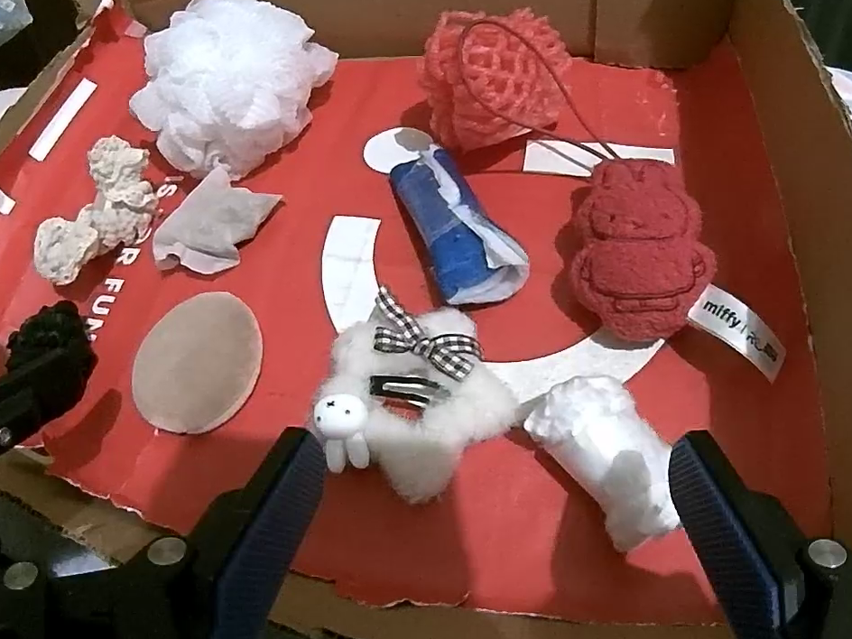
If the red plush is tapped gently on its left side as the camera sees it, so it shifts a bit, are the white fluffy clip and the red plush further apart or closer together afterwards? further apart
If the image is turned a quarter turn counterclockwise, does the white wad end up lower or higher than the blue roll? higher
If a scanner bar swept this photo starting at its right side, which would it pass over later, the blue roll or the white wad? the blue roll
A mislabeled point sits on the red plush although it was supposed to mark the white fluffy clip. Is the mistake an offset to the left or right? right
